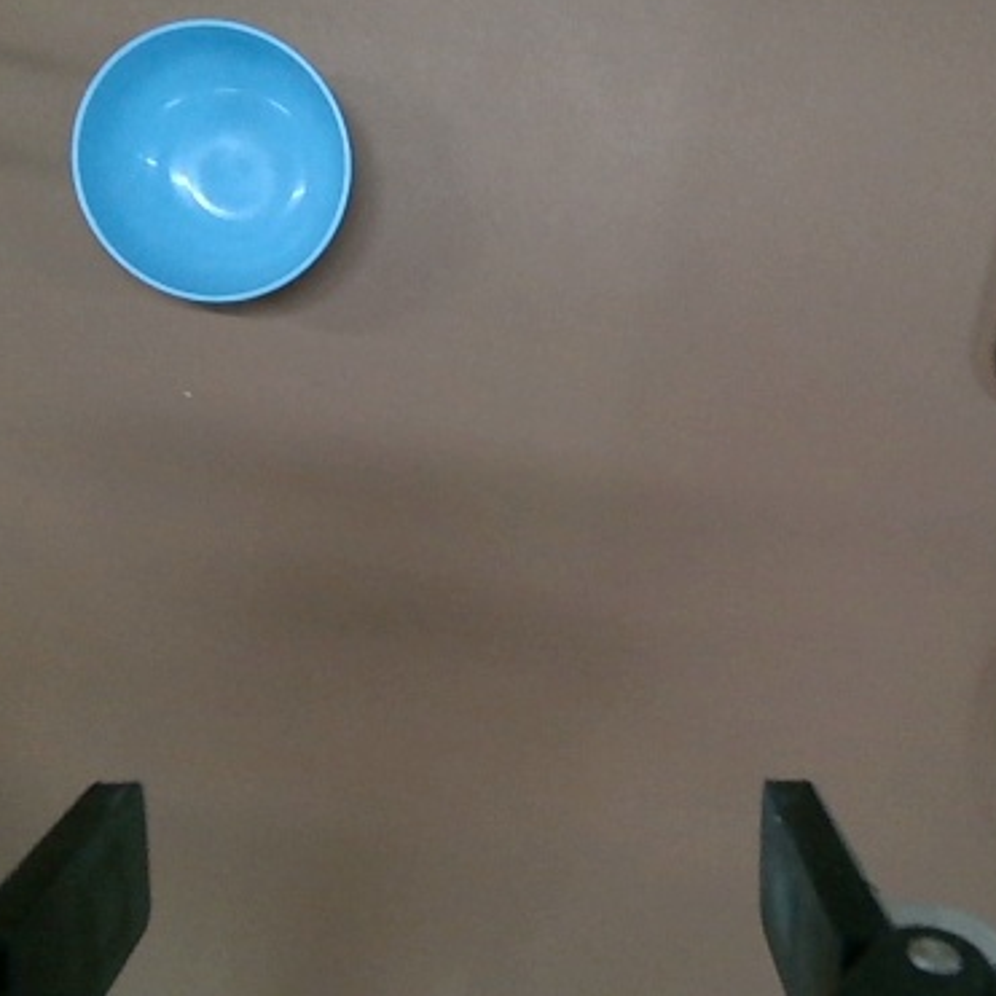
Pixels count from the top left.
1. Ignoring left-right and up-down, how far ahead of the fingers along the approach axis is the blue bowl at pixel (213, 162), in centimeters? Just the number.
38.8
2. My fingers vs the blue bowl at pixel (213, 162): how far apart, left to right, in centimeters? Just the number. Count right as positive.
-15.2
